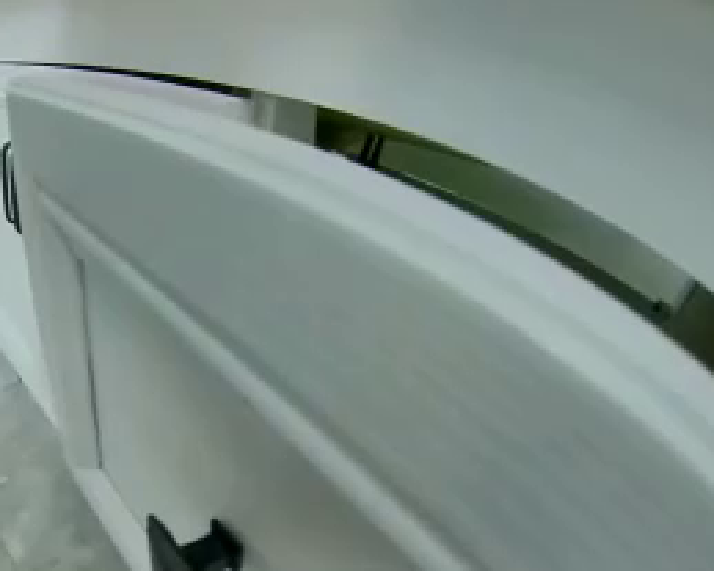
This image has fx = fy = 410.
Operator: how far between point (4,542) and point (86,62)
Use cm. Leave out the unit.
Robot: 68.2
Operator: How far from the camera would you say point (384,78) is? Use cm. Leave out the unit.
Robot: 15.4
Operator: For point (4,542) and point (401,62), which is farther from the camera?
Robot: point (4,542)
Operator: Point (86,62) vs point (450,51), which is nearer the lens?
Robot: point (450,51)
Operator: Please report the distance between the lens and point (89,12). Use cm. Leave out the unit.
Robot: 23.8
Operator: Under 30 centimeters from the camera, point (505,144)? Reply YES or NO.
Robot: YES
